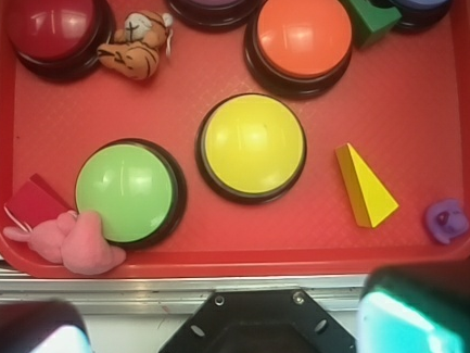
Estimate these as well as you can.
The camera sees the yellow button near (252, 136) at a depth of 255 mm.
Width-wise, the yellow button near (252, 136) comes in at 76 mm.
